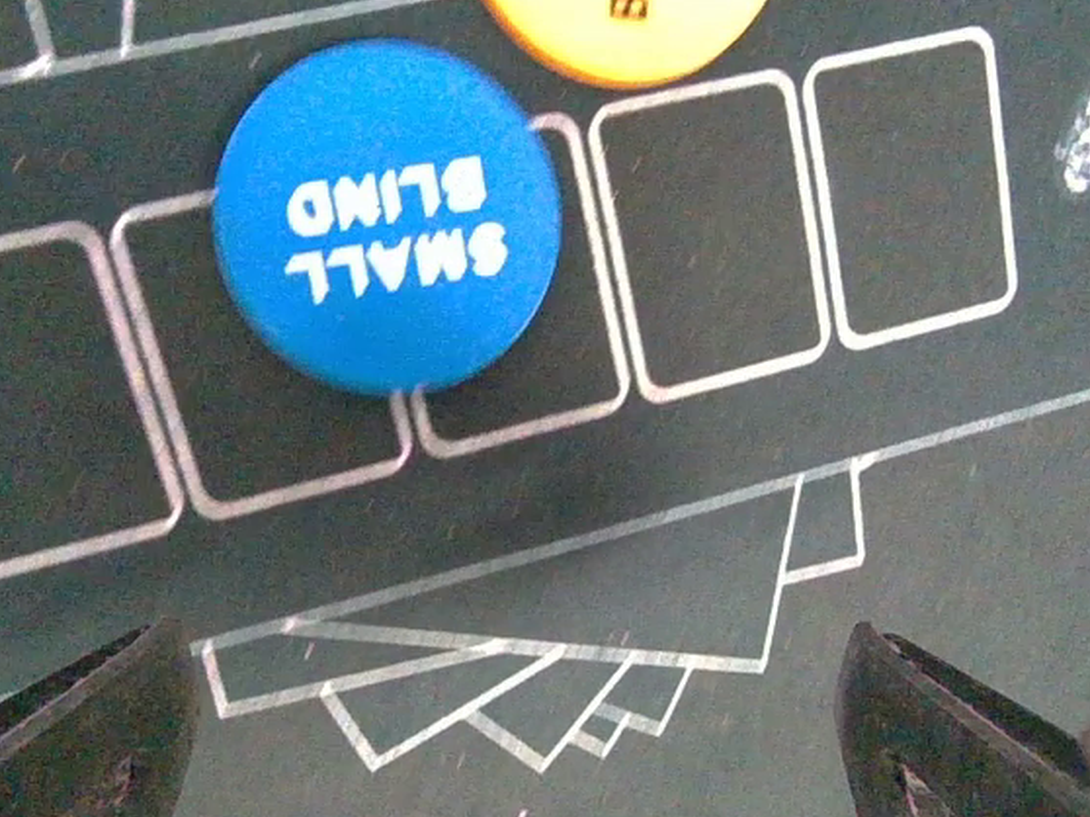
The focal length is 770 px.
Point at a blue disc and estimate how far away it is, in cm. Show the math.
Pixel: (387, 204)
Endpoints: (230, 139), (544, 297)
Size in the image = √((544 − 230)² + (297 − 139)²) = 352 px
Physical size ≈ 4.9 cm
Distance = focal length × physical size / size in the image = 770 × 4.9 / 352 = 10.7 cm
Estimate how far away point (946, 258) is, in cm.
12.8
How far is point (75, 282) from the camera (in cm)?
10.7
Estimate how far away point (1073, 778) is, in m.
0.06
